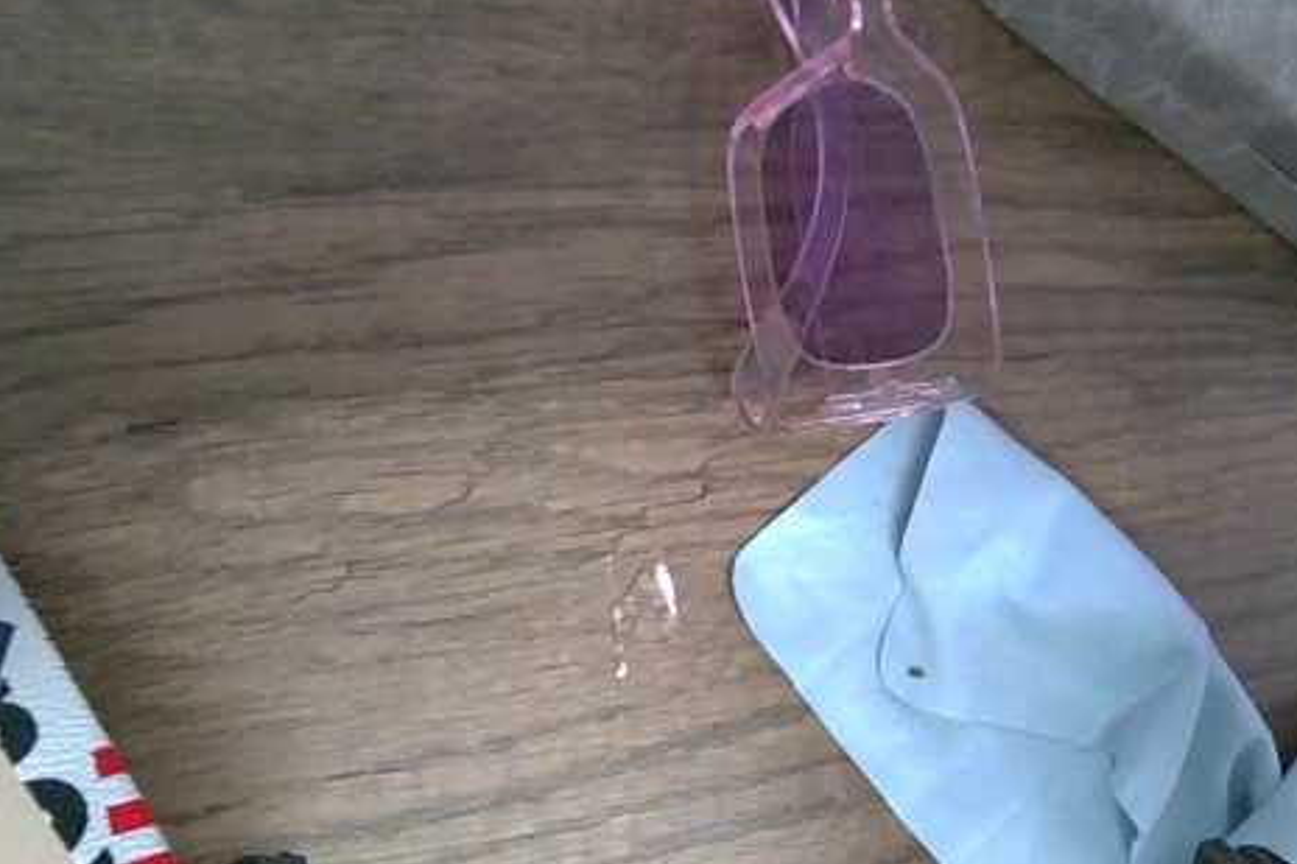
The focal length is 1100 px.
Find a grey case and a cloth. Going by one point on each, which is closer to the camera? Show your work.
Grey case: at (1278, 1), depth ≈ 21.6 cm
Cloth: at (1030, 694), depth ≈ 23.8 cm
Comparison: 21.6 < 23.8
Answer: grey case
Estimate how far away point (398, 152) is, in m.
0.195
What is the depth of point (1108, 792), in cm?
24.7
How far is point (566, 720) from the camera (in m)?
0.207
